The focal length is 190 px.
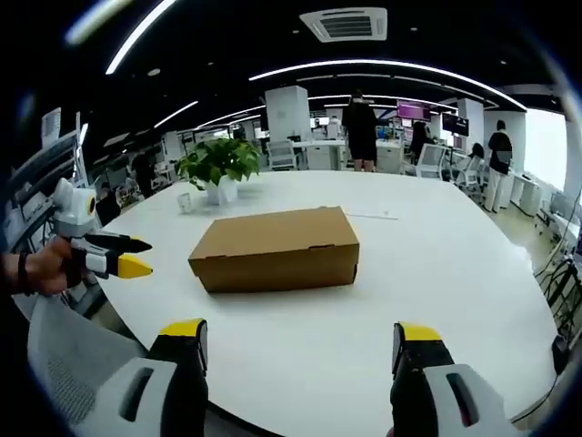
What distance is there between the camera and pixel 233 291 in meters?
0.342

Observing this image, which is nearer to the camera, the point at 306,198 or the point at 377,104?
the point at 306,198

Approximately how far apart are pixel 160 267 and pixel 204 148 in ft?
1.494

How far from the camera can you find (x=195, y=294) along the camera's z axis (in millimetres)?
341

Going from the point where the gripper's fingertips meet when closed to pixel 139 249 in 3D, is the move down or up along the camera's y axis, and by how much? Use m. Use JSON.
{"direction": "up", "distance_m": 0.029}

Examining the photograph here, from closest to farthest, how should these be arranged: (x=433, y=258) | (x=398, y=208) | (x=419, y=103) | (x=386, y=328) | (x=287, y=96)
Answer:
1. (x=386, y=328)
2. (x=433, y=258)
3. (x=398, y=208)
4. (x=419, y=103)
5. (x=287, y=96)

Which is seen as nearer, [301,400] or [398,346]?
[398,346]

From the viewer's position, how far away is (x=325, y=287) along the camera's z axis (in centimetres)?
33.9

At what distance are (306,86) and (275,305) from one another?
645.1 centimetres

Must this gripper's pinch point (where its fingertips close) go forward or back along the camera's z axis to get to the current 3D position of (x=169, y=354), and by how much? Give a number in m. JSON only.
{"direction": "back", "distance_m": 0.068}

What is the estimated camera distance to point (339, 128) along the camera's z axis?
4885 mm

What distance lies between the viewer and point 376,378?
7.11 inches

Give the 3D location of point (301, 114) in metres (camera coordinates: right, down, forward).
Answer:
(0.055, -3.467, 4.788)

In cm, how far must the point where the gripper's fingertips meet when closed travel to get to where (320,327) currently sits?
16.4

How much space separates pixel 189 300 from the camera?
0.325 meters

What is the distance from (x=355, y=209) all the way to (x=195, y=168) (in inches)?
24.91

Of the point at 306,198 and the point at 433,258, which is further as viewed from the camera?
the point at 306,198

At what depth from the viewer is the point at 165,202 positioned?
101.9 cm

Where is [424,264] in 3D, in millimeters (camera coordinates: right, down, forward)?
(269, 65, 350)

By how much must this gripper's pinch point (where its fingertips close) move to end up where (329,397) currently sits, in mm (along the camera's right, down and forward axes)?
(25, 142, 41)

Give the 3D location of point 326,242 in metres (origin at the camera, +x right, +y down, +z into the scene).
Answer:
(0.043, 0.013, 0.301)

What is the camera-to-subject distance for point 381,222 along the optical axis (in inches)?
20.60

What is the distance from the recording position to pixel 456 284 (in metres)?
0.280

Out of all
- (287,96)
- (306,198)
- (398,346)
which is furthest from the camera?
(287,96)

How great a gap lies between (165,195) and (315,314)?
4.825 ft

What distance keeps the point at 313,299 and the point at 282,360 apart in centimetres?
12.0

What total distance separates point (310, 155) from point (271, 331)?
3214 mm
